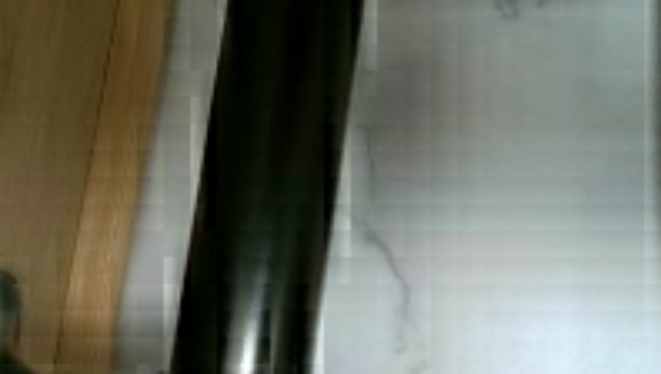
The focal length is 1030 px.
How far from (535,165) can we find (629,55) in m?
0.03

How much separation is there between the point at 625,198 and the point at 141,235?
3.94 inches

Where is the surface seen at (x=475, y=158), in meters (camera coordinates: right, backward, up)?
(0.030, -0.215, 0.006)

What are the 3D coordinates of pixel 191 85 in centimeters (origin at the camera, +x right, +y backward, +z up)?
(-3.1, -22.5, 2.3)

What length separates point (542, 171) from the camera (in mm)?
213

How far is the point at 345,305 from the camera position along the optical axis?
216 millimetres

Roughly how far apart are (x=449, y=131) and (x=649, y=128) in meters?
0.04

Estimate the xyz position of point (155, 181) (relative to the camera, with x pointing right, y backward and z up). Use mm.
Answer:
(-38, -223, 1)

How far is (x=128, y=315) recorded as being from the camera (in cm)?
21.9

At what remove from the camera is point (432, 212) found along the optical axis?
0.21m

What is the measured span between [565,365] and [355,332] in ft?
0.14

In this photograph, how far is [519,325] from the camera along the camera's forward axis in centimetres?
21.1

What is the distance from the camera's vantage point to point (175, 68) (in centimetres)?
22.5

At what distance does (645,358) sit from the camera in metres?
0.21

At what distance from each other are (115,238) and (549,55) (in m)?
0.10

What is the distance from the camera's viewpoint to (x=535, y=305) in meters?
0.21

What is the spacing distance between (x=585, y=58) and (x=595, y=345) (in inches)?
2.26

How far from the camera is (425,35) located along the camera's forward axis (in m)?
0.22
